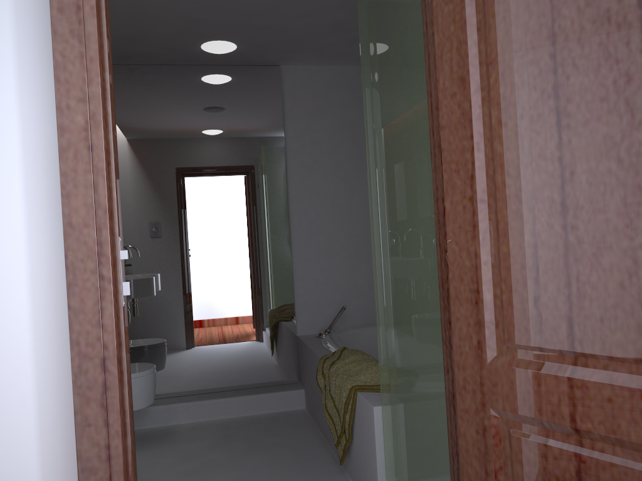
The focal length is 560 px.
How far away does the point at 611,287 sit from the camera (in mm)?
914

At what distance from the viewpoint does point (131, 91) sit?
11.9 feet

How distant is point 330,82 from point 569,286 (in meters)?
3.20

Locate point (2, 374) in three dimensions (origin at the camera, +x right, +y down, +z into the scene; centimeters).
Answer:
(-60, 25, 105)

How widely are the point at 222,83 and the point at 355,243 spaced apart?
56.1 inches

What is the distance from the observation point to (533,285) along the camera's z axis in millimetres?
1029

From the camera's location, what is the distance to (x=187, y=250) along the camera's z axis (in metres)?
3.68

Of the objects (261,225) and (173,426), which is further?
(261,225)

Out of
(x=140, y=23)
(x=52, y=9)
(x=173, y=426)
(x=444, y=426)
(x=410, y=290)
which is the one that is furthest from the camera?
(x=173, y=426)

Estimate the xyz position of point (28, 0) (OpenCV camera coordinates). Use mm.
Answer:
(-562, -461, 1068)

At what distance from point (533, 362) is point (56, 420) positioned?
3.00 feet

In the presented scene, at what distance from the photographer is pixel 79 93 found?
1036mm

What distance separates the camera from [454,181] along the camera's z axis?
1.16 metres

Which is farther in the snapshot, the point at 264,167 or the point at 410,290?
the point at 264,167

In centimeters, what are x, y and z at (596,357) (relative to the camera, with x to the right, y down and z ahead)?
(47, 20, 94)

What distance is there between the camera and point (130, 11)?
2837mm

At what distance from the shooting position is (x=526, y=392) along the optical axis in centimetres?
104

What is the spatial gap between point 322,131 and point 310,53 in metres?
0.54

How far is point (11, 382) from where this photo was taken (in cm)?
105

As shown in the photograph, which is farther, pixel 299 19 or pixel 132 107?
pixel 132 107

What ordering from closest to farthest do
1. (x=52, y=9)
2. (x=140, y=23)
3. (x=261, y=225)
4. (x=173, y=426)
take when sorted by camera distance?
(x=52, y=9), (x=140, y=23), (x=173, y=426), (x=261, y=225)

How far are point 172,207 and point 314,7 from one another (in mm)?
1563

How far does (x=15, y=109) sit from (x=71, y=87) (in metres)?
0.13
